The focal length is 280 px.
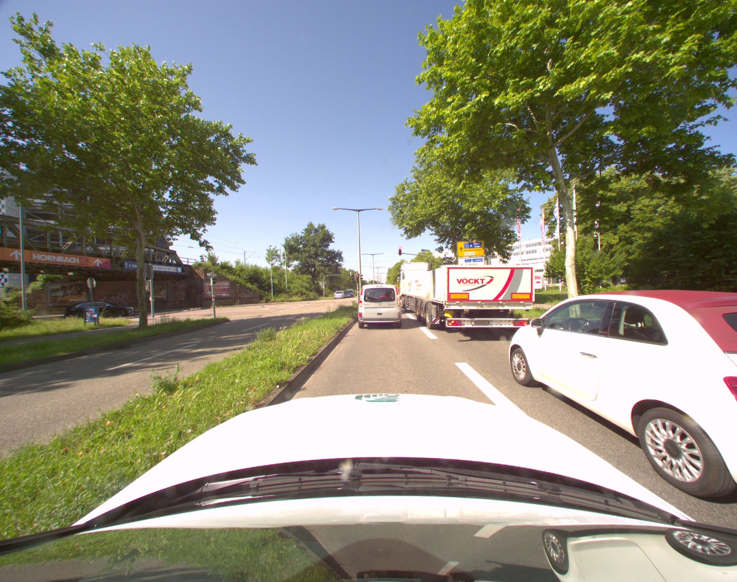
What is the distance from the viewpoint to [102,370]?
6384 millimetres

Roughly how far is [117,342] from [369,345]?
952cm

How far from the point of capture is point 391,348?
719 cm

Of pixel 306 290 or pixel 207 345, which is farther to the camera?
pixel 306 290

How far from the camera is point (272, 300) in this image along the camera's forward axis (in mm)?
49226

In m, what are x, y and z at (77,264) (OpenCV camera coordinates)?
(-29.36, -2.40, 27.31)

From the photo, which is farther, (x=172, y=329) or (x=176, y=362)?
(x=172, y=329)

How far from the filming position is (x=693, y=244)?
35.9 ft

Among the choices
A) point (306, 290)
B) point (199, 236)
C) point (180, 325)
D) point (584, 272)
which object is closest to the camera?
point (180, 325)

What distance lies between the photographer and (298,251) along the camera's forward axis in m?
77.3

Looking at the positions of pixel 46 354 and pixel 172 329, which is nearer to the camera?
pixel 46 354

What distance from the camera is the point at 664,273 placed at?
12.7 meters

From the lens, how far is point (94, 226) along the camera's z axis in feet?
42.9

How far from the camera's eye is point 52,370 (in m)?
6.73

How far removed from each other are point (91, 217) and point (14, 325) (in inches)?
350

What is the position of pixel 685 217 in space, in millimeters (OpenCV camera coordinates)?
(12241, -2783, 10831)

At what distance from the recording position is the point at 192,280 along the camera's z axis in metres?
42.8

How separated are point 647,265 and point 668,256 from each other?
2683 millimetres

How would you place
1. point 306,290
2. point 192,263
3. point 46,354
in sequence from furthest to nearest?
point 306,290
point 192,263
point 46,354

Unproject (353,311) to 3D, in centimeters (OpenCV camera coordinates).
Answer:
(-125, 132, 1703)

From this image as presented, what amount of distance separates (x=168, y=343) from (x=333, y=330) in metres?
6.44

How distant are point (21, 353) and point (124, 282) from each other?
38361 mm

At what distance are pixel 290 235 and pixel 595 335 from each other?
82.9 m
